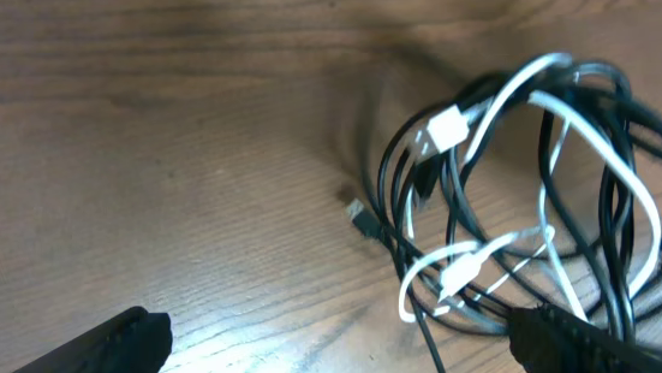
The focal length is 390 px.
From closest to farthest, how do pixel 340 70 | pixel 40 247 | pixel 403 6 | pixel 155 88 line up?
pixel 40 247, pixel 155 88, pixel 340 70, pixel 403 6

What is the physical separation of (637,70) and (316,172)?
16.06 inches

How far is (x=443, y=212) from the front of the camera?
0.326 metres

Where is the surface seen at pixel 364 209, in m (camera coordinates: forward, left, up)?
(0.301, -0.026, -0.018)

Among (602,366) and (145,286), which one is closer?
(602,366)

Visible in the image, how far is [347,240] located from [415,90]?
0.451 ft

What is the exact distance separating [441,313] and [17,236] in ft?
0.968

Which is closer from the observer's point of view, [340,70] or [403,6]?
[340,70]

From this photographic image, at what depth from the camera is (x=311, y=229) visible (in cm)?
28.6

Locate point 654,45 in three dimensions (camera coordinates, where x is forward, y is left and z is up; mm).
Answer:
(448, -383, 168)

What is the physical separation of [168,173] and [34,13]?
0.121 metres

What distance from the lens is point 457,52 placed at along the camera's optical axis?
34.6 centimetres

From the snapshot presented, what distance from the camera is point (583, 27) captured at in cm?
40.7

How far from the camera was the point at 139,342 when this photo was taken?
0.089 metres

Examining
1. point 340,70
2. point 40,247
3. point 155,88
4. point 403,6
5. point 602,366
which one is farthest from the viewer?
point 403,6

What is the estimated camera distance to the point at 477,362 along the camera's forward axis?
1.067ft

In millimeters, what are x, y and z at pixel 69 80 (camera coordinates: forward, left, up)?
(243, 160, 65)

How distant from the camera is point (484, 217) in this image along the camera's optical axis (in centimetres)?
34.1

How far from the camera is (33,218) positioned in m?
0.230

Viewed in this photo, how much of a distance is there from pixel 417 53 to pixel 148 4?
0.206 metres

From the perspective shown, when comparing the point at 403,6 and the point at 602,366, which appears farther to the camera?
the point at 403,6

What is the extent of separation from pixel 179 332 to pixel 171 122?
13.6cm

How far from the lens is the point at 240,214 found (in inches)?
10.63
